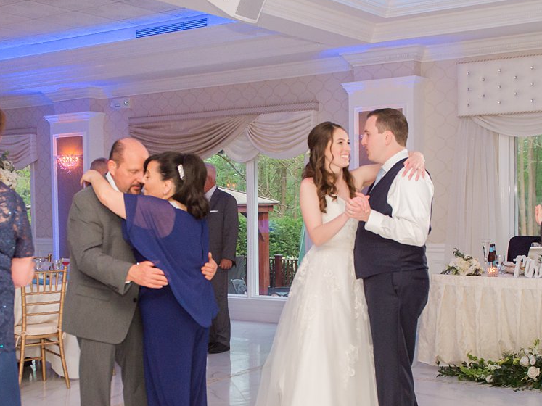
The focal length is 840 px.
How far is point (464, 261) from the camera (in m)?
6.973
